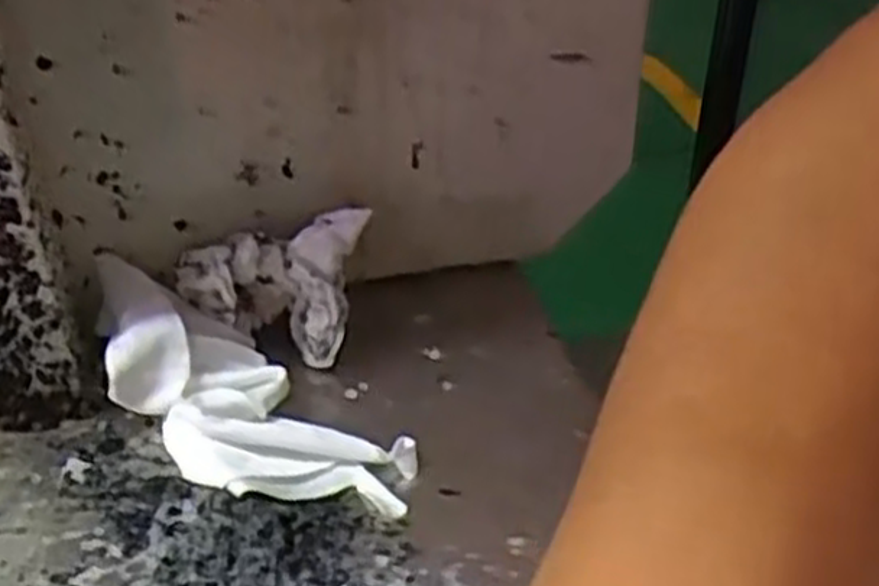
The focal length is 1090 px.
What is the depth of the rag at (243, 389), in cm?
32.3
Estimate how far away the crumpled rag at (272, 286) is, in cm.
35.5
